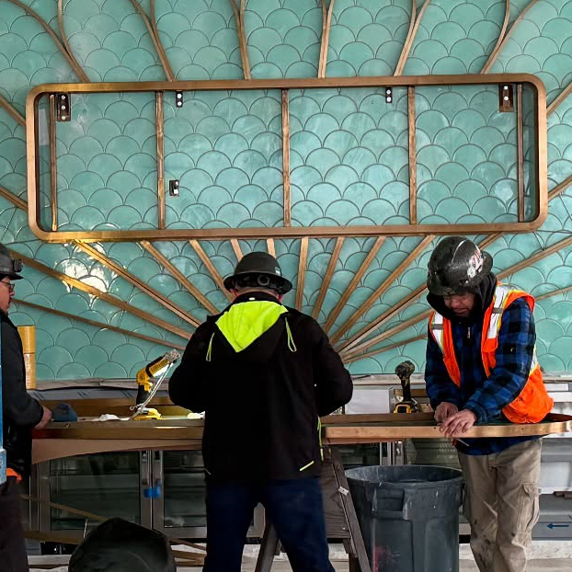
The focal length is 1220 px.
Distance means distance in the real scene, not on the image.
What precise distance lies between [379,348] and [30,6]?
237 centimetres

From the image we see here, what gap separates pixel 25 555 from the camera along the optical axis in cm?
424

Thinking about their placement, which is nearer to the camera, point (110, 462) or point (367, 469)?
point (367, 469)

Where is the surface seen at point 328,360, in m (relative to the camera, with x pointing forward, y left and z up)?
(3.97, -0.14, -0.24)

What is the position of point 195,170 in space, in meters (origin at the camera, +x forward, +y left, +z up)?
(5.92, 0.44, 0.56)

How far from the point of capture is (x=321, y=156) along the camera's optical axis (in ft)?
19.4

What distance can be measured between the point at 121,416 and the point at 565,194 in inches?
95.5

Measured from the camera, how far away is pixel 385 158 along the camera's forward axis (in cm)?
590

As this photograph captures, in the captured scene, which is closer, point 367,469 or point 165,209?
point 367,469

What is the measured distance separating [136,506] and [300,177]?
5.72 ft

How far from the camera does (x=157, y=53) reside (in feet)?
19.3

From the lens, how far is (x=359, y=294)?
595 centimetres

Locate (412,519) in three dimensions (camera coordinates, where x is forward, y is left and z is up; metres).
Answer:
(4.37, -0.45, -0.83)

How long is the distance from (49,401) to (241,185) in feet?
4.64

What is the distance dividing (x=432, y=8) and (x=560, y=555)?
8.64ft

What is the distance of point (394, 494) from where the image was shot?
14.4 feet

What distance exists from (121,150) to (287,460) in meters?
2.52

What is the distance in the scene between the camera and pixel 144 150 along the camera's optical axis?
5922 millimetres

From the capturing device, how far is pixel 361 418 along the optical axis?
177 inches

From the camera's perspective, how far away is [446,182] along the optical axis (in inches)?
232

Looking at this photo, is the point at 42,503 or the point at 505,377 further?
the point at 42,503
